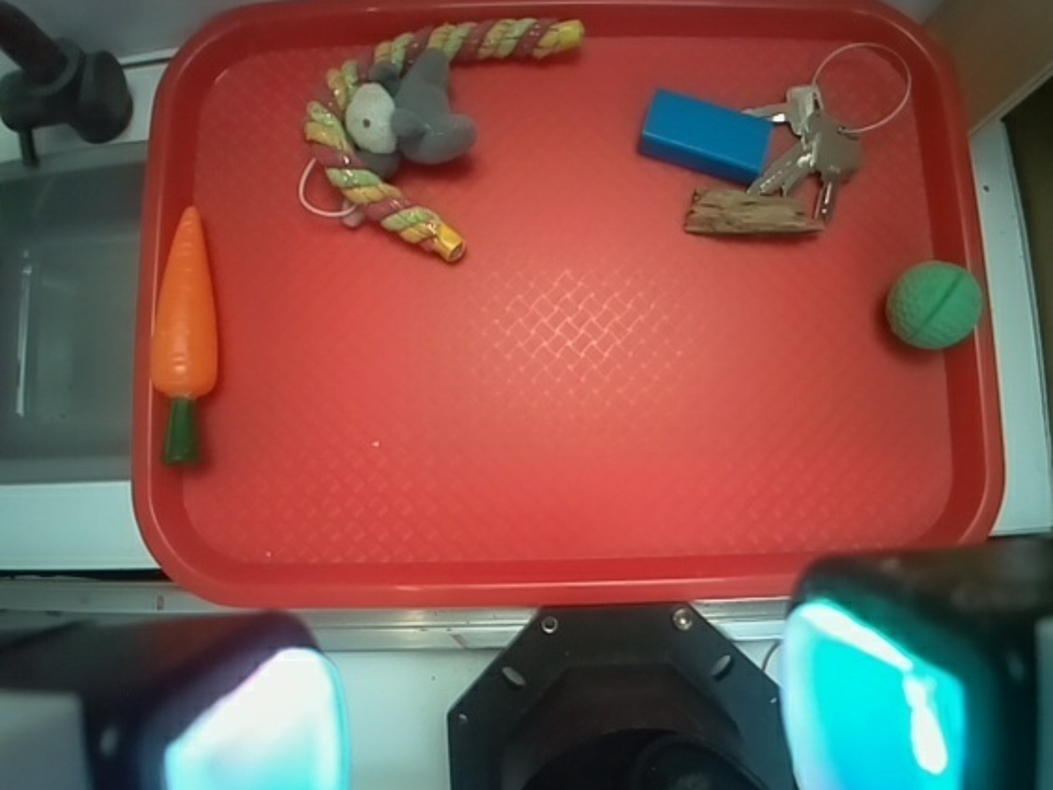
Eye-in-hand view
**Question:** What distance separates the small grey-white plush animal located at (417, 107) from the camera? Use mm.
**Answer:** About 289 millimeters

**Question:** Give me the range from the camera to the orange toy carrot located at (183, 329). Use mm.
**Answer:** About 275 millimeters

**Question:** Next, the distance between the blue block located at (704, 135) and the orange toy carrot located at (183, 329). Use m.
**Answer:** About 0.266 meters

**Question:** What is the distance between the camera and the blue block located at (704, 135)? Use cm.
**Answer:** About 30.2 centimeters

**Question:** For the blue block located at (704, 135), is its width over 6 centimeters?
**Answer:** No

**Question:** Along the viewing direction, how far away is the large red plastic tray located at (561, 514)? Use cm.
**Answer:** About 29.5 centimeters

